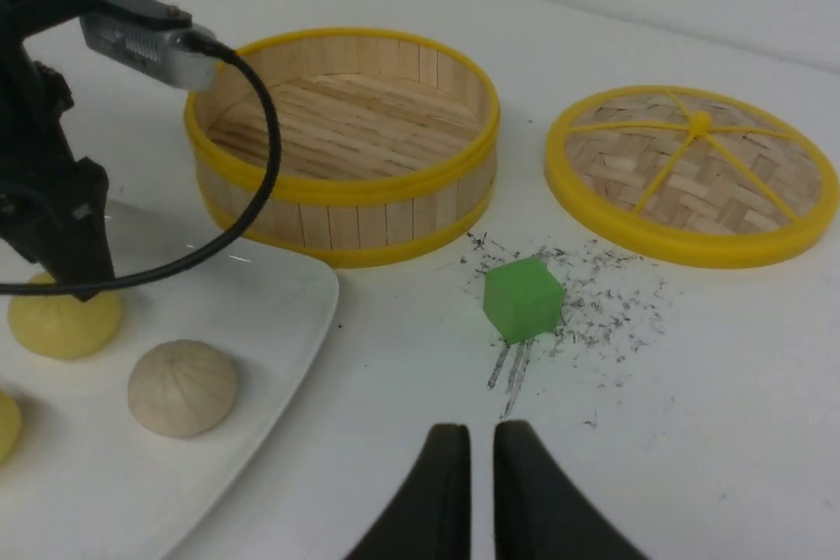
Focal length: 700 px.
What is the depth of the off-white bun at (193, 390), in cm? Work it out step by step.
Physical span: about 5.1 cm
Edges: (129, 378), (234, 399)
Span in pixels = sqrt((234 - 129)^2 + (399 - 378)^2) = 107 px
Distance from the camera = focal length * physical span / span in pixels = 700 * 5.1 / 107 = 33.4 cm
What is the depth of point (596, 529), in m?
0.082
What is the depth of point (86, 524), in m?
0.329
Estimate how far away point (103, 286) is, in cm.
33.3
